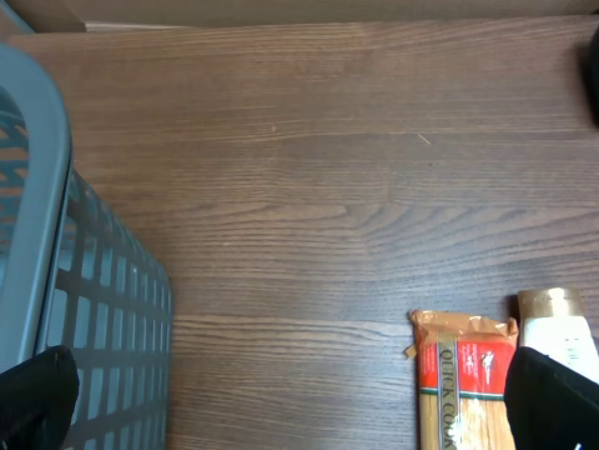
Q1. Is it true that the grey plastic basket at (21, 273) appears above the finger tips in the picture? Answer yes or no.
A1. yes

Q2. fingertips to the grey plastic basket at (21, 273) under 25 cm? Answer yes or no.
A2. yes

